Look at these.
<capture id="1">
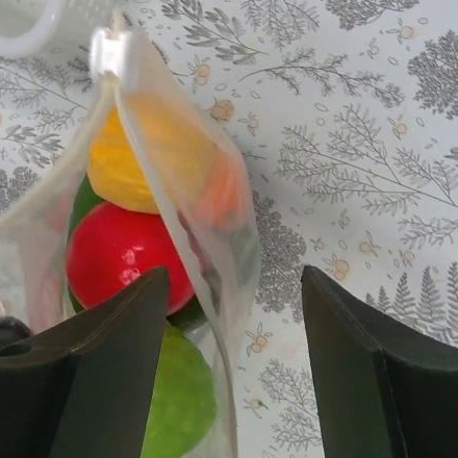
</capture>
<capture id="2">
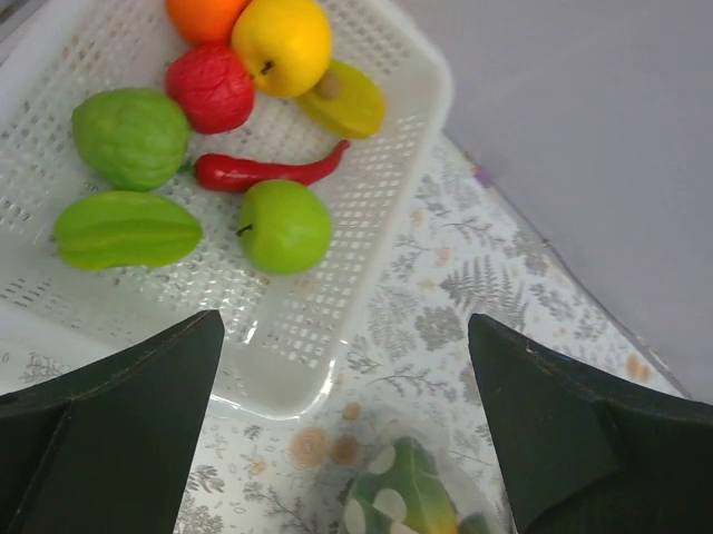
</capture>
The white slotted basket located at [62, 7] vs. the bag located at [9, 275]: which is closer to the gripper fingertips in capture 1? bag
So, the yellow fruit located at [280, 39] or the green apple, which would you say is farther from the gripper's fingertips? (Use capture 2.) yellow fruit
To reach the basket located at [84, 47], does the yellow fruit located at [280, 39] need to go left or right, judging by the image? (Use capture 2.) left
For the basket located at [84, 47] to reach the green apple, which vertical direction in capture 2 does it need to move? down
